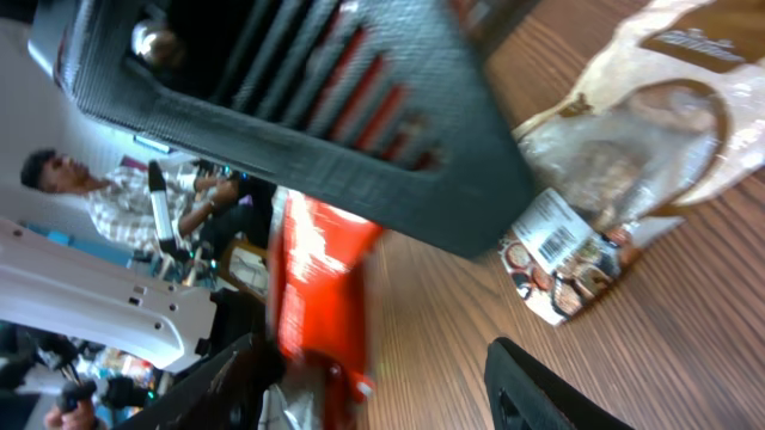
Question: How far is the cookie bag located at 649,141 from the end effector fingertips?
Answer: 0.224 meters

